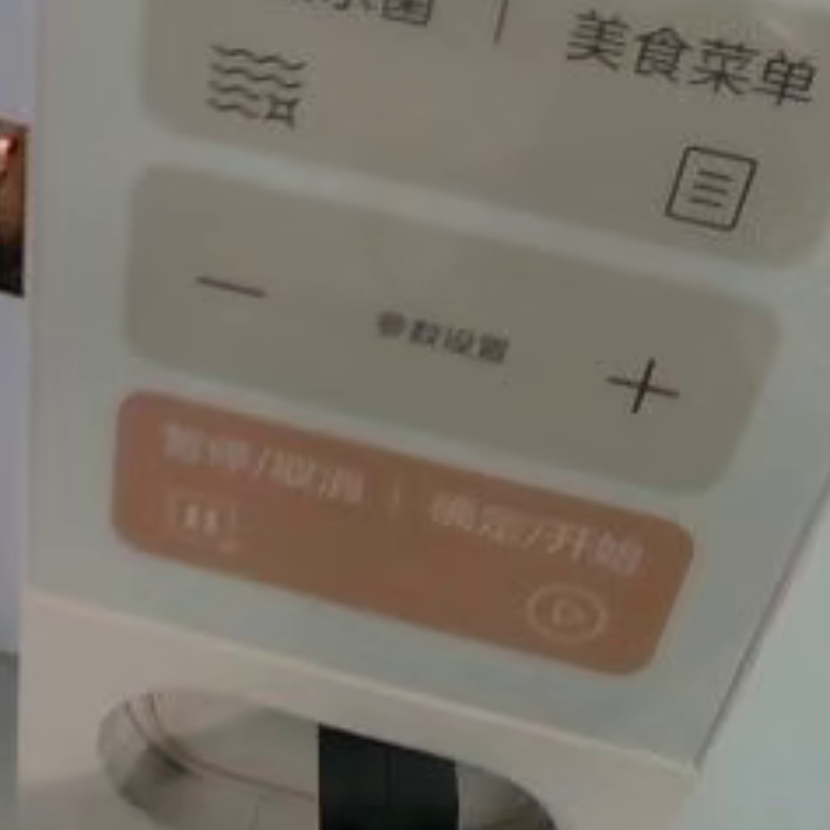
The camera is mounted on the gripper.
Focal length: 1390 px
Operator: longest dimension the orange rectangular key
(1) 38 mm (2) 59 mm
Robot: 2
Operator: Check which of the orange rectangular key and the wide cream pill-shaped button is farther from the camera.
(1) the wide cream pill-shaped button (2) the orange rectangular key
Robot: 1
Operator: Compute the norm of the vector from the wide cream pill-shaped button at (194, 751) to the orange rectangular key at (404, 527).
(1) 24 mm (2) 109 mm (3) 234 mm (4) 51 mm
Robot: 4
